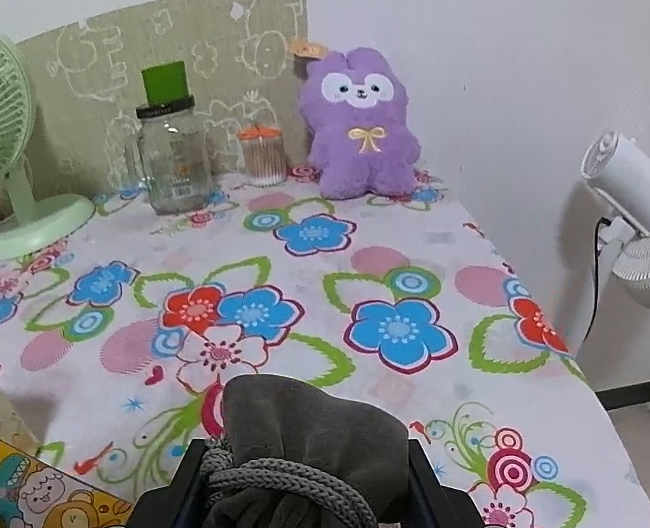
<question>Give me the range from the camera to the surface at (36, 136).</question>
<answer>58.9 centimetres</answer>
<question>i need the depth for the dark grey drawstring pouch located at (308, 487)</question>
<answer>7.9 centimetres</answer>
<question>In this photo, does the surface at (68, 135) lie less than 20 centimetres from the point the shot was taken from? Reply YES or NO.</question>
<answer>NO</answer>
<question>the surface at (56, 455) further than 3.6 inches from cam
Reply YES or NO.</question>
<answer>YES</answer>
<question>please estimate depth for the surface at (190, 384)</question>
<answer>28.2 centimetres</answer>
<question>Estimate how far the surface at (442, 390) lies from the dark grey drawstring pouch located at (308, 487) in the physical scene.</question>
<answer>20.8 centimetres</answer>
